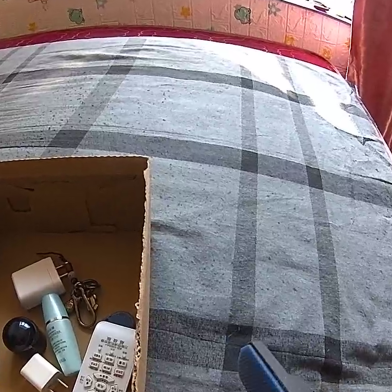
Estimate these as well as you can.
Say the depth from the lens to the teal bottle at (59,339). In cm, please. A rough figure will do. Approx. 23 centimeters
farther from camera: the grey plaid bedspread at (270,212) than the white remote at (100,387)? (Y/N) Y
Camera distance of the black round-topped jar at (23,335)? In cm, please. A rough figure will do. Approx. 22 centimeters
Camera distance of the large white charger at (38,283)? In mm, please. Approx. 264 millimeters
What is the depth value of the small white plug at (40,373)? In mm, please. Approx. 202 millimeters
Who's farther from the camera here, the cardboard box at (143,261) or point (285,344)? Point (285,344)
